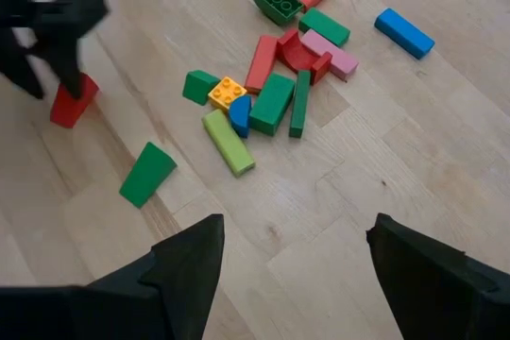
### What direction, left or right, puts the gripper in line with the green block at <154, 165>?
That's left.

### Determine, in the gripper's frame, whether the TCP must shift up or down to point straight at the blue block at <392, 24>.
You'd move up.

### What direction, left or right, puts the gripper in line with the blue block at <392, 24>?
That's right.

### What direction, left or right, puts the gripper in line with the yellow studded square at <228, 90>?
That's left.

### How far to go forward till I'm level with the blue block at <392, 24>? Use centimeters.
The blue block at <392, 24> is 32.7 centimeters ahead.

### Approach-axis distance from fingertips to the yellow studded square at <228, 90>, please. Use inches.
10.1 inches ahead.

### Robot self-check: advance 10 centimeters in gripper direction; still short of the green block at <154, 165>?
Yes.

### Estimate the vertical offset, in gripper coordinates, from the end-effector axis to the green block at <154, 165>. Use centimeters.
Go 5.0 centimeters down.

